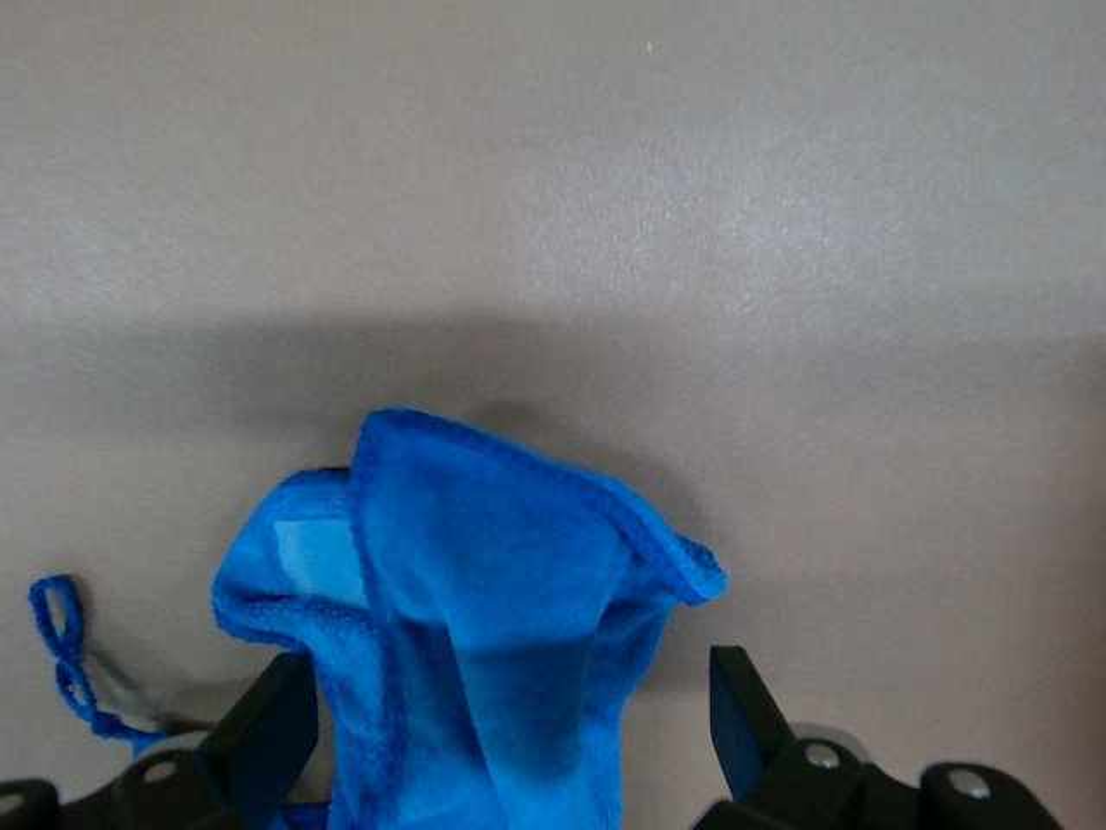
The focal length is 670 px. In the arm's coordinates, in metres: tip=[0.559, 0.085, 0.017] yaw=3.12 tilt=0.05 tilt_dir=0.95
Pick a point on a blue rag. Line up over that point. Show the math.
Blue rag: pixel (477, 592)
Spot straight below the gripper: (512, 661)
Error right in the picture ~ -0.006 m
Error up in the picture ~ 0.025 m
Picture right, in the arm's axes = (cos(yaw), sin(yaw)) = (cos(3.12), sin(3.12)) = (-1.000, 0.022)
Picture up, in the arm's axes = (-sin(yaw), cos(yaw)) = (-0.022, -1.000)
Move = error right * picture right + error up * picture up = -0.006 * (-1.000, 0.022) + 0.025 * (-0.022, -1.000) = (0.005, -0.025) m
Goal = tip + move = (0.559, 0.085) + (0.005, -0.025) = (0.564, 0.060) m
Length of the move = sqrt(0.005**2 + (-0.025)**2) = 0.025 m
Lined up to begin with (within 0.02 m)? 0.025 >= 0.02, so no
